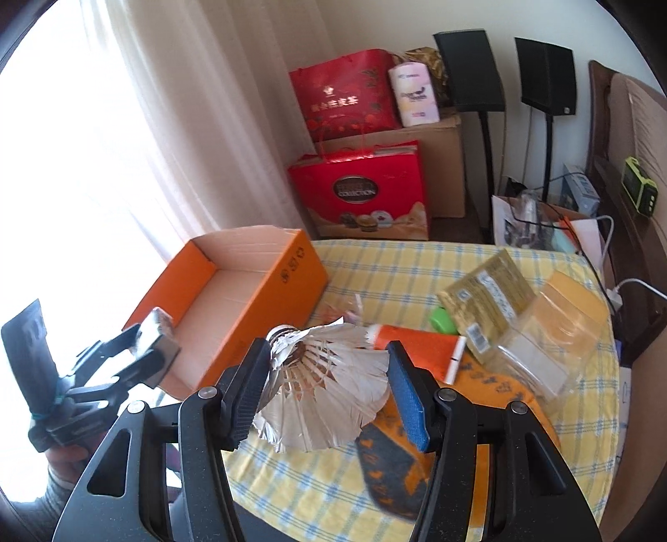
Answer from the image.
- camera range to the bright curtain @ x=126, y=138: 28.5 centimetres
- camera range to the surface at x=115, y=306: 35.0 centimetres
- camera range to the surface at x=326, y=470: 19.5 centimetres
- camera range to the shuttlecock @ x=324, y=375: 11.3 centimetres
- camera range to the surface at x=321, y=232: 73.8 centimetres
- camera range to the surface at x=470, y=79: 40.6 centimetres
